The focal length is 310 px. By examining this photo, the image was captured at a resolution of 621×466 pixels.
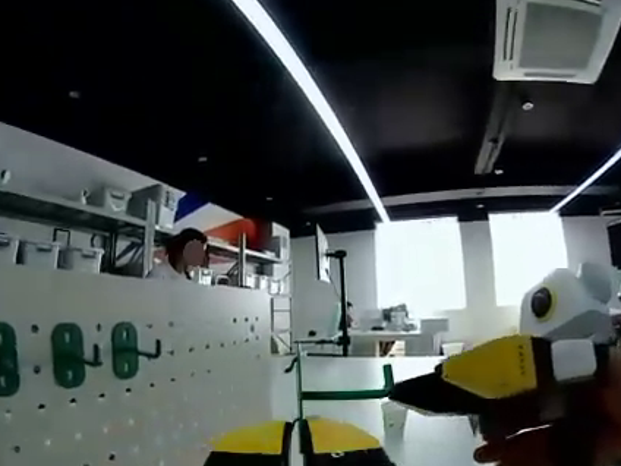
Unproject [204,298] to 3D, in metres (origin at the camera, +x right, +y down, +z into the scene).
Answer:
(-0.106, 0.064, 0.292)

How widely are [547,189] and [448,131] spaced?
103.09 inches

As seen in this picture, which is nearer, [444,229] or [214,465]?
[214,465]

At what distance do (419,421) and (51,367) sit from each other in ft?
2.892

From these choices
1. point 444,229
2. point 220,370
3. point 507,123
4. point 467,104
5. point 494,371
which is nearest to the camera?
point 494,371

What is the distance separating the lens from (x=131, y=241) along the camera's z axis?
2921 millimetres

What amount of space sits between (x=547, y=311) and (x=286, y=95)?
2.814m

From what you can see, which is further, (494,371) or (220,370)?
(220,370)

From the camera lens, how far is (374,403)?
926 mm

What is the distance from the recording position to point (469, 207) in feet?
17.144

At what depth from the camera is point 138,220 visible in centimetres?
242.4

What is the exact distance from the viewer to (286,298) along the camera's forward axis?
4.924 meters

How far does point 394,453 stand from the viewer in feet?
1.801

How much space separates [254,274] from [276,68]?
2.953 meters

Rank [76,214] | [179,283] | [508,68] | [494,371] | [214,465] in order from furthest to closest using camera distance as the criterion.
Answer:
[76,214]
[508,68]
[179,283]
[494,371]
[214,465]

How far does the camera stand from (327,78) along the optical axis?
2.539 m

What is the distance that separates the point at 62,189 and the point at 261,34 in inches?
84.07

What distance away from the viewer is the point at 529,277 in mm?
4694

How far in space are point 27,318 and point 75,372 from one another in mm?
51

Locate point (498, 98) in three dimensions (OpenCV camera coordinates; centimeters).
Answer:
(193.9, -144.6, 256.1)

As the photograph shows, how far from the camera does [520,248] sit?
4901mm

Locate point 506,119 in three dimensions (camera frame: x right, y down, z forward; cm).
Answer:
(221.8, -136.2, 285.4)

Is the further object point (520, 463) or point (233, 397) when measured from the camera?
point (233, 397)
